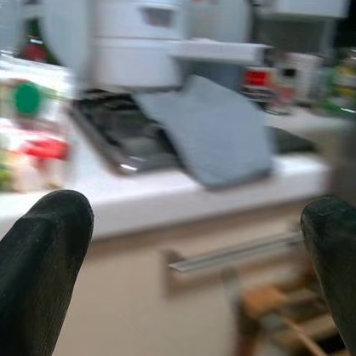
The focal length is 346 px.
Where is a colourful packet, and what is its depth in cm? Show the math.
Location: (24, 126)
Edges: (27, 193), (28, 61)
Apparent size = √((28 - 27)² + (193 - 61)²) = 132 px
Real size ≈ 12.2 cm
Depth = focal length · real size / apparent size = 346 · 12.2 / 132 = 32.0 cm
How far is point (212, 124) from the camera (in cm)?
42.7
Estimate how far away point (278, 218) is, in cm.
42.6
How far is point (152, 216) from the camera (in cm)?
35.5
